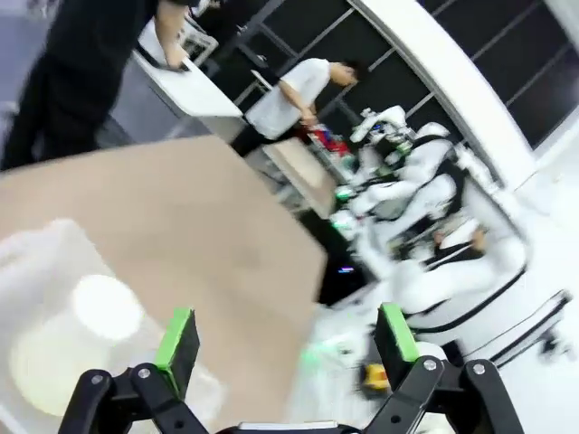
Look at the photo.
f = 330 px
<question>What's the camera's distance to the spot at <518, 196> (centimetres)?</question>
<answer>Around 391.1 centimetres.</answer>
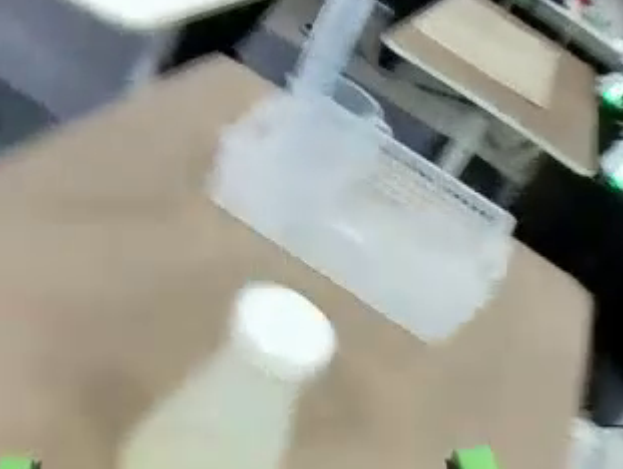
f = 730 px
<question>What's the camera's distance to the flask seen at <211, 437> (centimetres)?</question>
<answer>Around 38.0 centimetres.</answer>
